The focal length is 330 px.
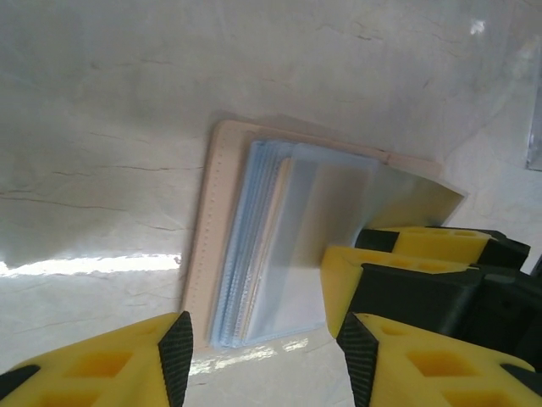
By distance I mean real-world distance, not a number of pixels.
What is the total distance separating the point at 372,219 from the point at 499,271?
77 millimetres

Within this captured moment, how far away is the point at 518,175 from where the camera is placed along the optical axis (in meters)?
0.298

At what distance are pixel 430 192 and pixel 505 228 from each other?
0.173 m

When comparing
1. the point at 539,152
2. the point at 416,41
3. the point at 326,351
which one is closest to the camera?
the point at 416,41

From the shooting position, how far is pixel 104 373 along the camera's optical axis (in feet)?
0.230

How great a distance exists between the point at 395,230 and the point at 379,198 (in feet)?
0.066

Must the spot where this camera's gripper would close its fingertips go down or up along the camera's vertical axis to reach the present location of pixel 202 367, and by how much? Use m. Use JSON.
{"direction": "down", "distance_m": 0.045}

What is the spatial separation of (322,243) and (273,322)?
0.046m

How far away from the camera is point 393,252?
0.589 ft

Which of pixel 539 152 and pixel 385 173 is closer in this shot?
pixel 385 173

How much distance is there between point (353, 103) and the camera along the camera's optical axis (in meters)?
0.155

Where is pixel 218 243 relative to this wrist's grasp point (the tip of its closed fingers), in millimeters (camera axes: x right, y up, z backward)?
(-21, 19, -48)

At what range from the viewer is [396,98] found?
6.69 inches

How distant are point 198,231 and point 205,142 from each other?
35 mm

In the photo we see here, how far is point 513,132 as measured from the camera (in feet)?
0.856

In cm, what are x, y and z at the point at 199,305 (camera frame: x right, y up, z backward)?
(-2.9, -4.5, -14.7)

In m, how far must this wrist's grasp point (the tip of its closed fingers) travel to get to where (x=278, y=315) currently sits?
0.075

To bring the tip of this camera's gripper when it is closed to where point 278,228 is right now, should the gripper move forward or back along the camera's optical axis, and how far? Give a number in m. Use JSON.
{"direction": "forward", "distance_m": 0.050}

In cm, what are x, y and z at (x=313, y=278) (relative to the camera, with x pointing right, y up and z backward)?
(2.4, -3.7, -16.8)

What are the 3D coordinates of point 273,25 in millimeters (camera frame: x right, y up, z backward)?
(3, 65, -119)

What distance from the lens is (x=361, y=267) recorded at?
0.127 meters

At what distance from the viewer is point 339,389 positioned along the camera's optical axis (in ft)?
0.832

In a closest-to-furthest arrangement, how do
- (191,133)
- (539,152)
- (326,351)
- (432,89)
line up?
1. (191,133)
2. (432,89)
3. (326,351)
4. (539,152)

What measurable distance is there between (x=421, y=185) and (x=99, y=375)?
0.198 m

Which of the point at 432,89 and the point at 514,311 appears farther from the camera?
the point at 432,89

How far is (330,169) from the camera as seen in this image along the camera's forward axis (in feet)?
0.492
